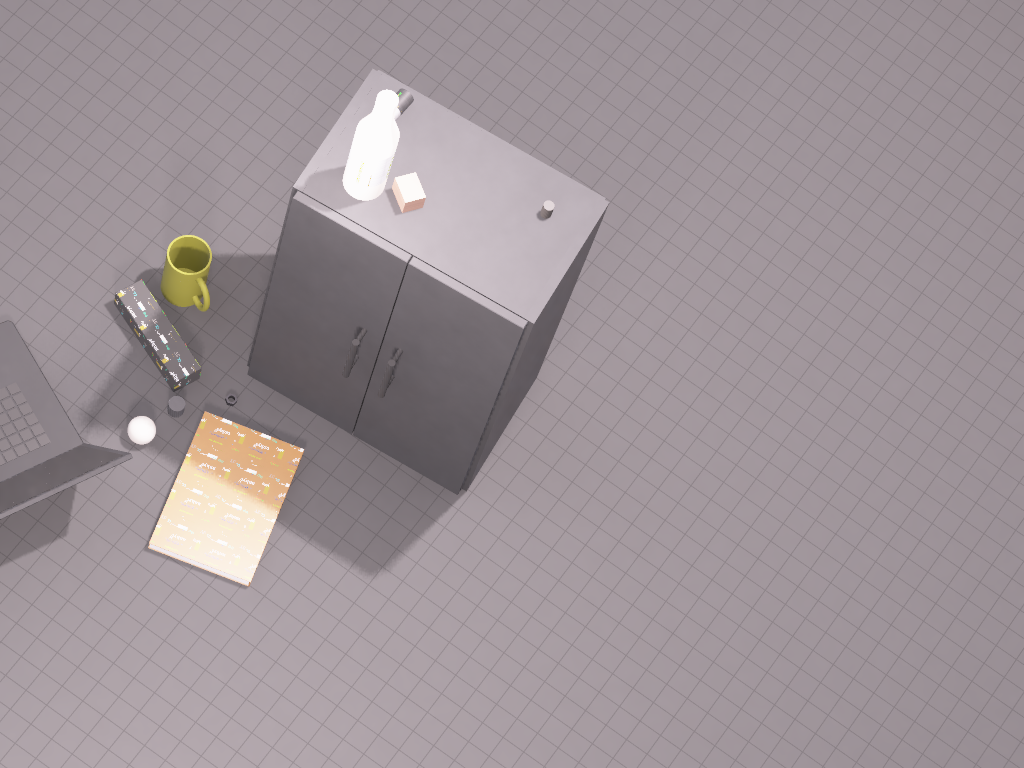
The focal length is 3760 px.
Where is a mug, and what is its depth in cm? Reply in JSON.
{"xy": [187, 272], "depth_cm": 580.0}
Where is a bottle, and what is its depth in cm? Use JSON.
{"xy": [373, 149], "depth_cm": 513.3}
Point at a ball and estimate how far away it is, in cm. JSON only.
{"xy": [141, 430], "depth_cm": 563.1}
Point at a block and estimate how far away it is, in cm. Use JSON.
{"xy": [408, 192], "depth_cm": 524.1}
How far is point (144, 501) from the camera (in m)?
5.63
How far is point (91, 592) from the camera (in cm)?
554.7
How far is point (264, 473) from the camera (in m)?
5.66
